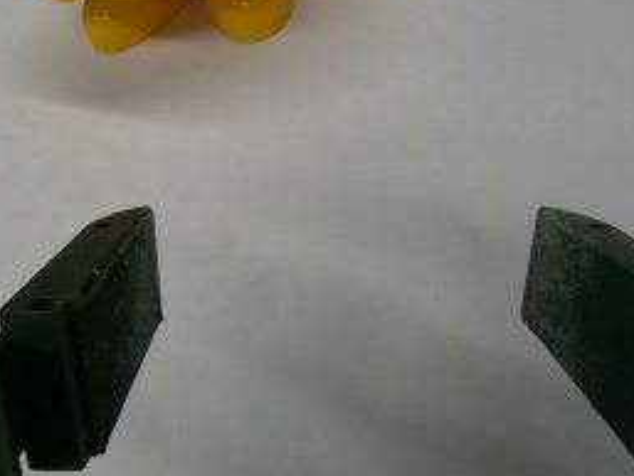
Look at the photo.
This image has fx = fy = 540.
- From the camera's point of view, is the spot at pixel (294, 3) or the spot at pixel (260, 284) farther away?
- the spot at pixel (294, 3)
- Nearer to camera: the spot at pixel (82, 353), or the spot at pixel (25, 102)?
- the spot at pixel (82, 353)
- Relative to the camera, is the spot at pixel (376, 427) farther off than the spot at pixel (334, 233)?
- no
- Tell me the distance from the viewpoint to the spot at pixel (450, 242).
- 14.1 cm
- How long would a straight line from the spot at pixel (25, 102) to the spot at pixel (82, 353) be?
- 18.2 cm
